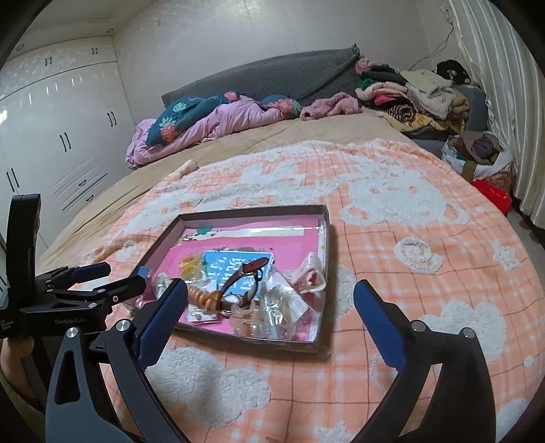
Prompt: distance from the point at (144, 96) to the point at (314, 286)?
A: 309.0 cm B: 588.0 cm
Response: A: 309.0 cm

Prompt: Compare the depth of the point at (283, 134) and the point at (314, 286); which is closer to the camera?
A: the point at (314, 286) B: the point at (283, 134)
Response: A: the point at (314, 286)

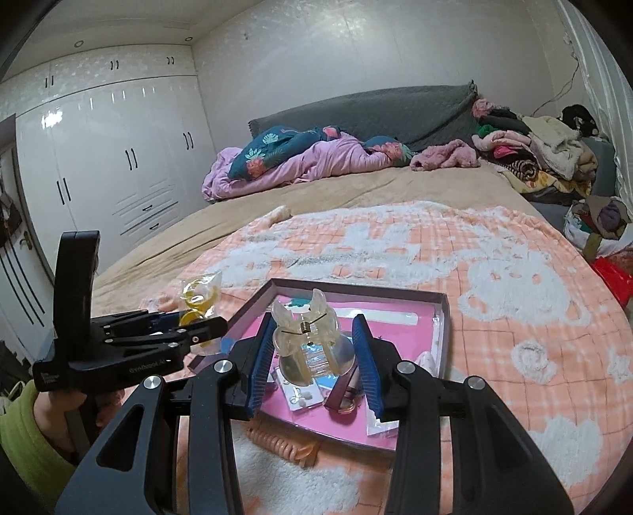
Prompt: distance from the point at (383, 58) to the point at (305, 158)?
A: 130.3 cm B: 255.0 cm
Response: A: 130.3 cm

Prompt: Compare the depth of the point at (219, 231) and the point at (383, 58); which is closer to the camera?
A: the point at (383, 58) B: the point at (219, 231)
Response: B: the point at (219, 231)

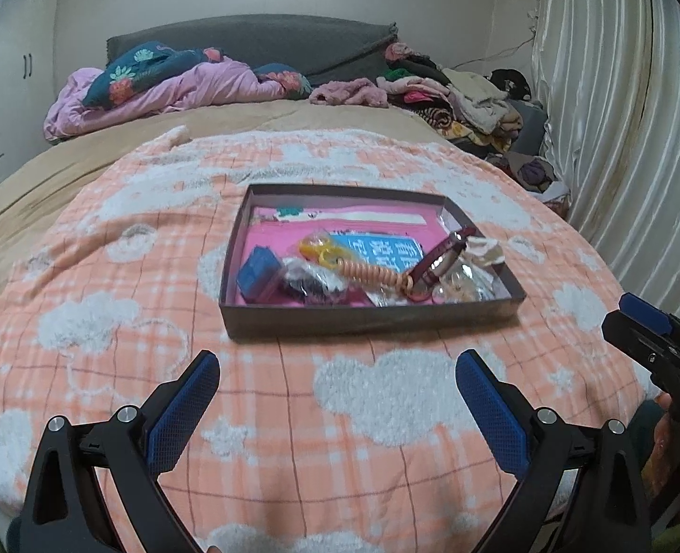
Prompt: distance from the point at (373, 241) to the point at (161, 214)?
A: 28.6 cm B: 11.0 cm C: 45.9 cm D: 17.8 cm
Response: A: 28.6 cm

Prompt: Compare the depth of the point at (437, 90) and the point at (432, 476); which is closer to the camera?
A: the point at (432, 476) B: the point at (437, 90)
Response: A: the point at (432, 476)

